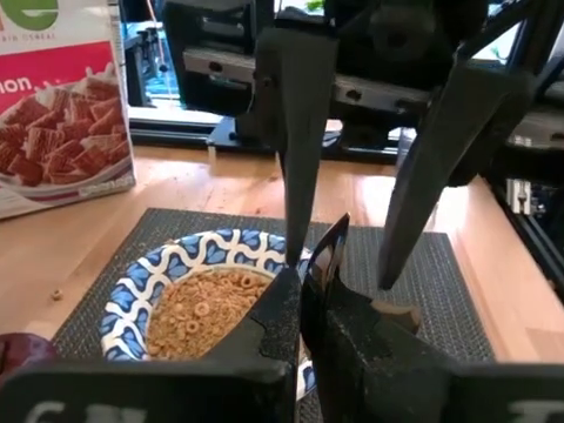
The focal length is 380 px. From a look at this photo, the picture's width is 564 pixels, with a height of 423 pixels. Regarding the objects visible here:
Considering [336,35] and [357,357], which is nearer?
[357,357]

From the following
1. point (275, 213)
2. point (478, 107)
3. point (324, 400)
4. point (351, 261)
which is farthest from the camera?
point (275, 213)

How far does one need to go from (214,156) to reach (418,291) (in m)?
0.366

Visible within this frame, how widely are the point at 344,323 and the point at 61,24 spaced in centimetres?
45.5

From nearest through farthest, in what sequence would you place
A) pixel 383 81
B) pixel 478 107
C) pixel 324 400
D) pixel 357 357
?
pixel 357 357
pixel 324 400
pixel 478 107
pixel 383 81

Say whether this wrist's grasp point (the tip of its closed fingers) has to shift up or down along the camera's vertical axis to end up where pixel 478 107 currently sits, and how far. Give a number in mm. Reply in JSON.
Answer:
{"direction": "up", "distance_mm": 56}

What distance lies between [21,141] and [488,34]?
573 millimetres

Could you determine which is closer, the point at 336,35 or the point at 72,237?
the point at 336,35

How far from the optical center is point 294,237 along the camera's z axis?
0.129 meters

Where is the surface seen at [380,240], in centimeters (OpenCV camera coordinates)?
(11.0, 3.3, 43.4)

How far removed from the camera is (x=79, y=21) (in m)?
0.396

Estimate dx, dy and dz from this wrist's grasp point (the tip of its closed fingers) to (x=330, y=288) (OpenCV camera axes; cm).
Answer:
(0.6, -0.2, -2.0)

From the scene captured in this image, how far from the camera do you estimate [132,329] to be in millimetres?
283

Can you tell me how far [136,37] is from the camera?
2010 mm

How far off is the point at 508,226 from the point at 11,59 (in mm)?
590

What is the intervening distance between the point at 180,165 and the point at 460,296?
0.411 metres

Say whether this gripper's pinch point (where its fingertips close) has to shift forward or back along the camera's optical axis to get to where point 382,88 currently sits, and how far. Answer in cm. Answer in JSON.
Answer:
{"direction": "forward", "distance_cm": 4.8}

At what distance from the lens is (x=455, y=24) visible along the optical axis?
148 millimetres

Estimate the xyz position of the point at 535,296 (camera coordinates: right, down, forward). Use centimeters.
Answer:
(24.3, 8.2, 37.4)

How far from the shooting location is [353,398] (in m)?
0.063

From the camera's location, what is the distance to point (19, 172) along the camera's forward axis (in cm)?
41.9

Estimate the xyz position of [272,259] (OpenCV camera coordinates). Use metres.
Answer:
(-0.010, 0.045, 0.358)

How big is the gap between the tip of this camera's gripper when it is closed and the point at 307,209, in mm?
30

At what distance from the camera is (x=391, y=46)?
5.92 inches

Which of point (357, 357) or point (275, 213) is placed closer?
point (357, 357)

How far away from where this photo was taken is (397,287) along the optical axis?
374mm

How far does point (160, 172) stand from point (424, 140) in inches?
18.65
